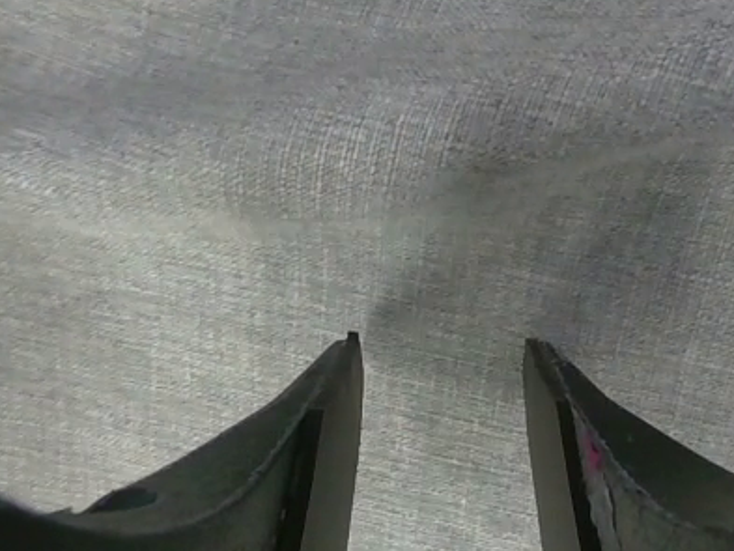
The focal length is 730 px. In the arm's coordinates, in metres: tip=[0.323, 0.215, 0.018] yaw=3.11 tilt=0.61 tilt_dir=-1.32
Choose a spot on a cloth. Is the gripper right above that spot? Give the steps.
Cloth: pixel (669, 92)
Spot straight below the gripper: (448, 348)
Offset right in the picture ≈ 0.040 m
Offset up in the picture ≈ 0.053 m
Picture right, in the arm's axes = (cos(yaw), sin(yaw)) = (cos(3.11), sin(3.11)) = (-1.000, 0.032)
Picture up, in the arm's axes = (-sin(yaw), cos(yaw)) = (-0.032, -1.000)
Move = offset right × picture right + offset up × picture up = 0.040 × (-1.000, 0.032) + 0.053 × (-0.032, -1.000) = (-0.042, -0.052) m
New position = tip + move = (0.323, 0.215) + (-0.042, -0.052) = (0.281, 0.163) m
Distance to move = √((-0.042)² + (-0.052)²) = 0.067 m
Lined up (within 0.02 m)? 0.067 ≥ 0.02, so no
